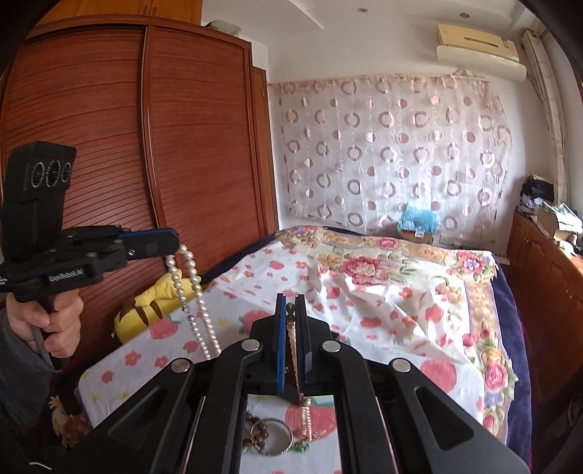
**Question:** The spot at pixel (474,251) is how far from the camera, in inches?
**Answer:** Around 40.4 inches.

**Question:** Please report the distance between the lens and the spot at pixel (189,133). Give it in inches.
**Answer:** Estimated at 35.5 inches.

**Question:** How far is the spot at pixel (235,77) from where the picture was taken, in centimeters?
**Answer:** Roughly 103.2 centimeters.

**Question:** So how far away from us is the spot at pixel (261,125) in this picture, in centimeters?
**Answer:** It's 202.1 centimeters away.

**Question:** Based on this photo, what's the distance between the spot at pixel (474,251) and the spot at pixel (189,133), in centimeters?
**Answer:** The distance is about 170.6 centimeters.

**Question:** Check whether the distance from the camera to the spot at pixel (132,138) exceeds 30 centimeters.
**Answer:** Yes.

